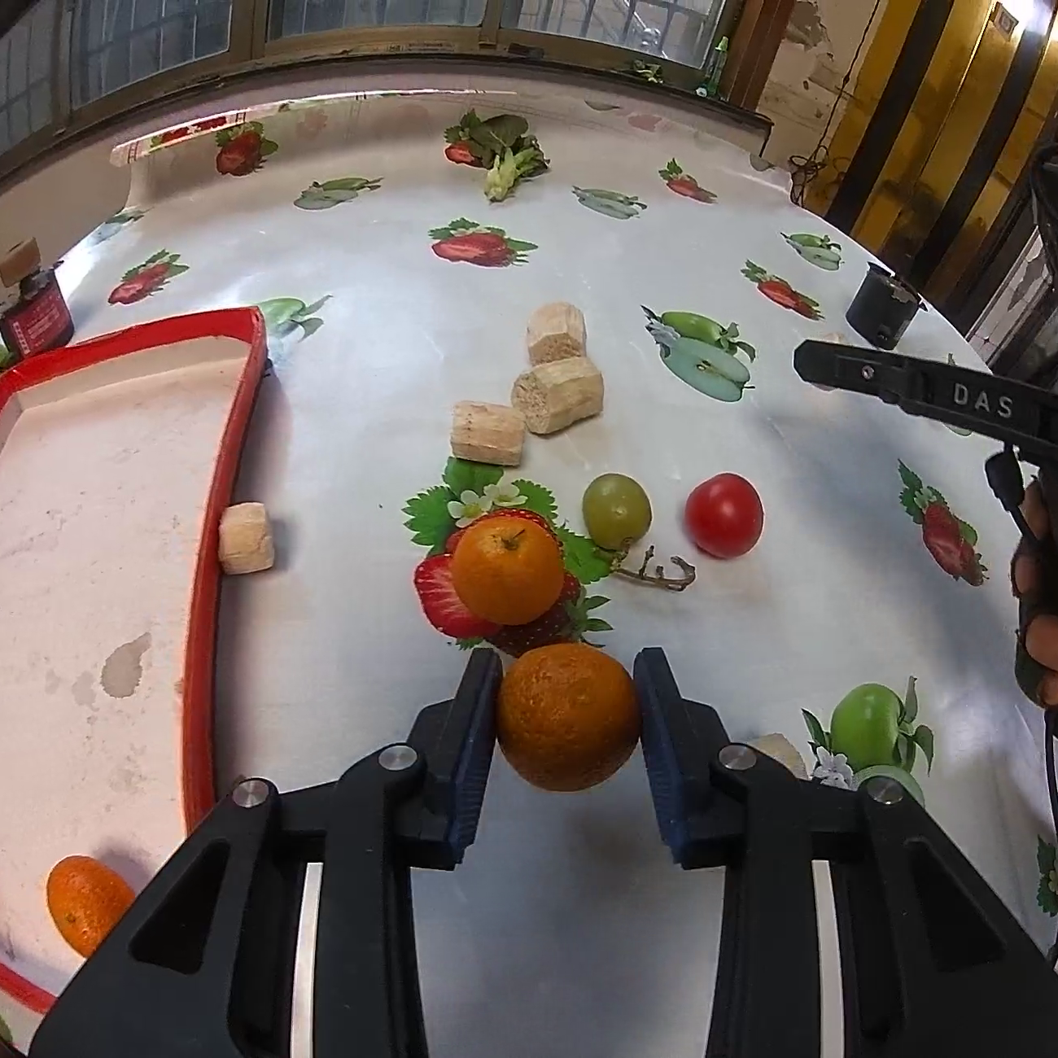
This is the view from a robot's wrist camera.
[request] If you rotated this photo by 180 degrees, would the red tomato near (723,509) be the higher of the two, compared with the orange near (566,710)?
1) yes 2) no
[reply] 2)
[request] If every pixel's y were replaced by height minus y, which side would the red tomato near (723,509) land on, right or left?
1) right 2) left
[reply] 1)
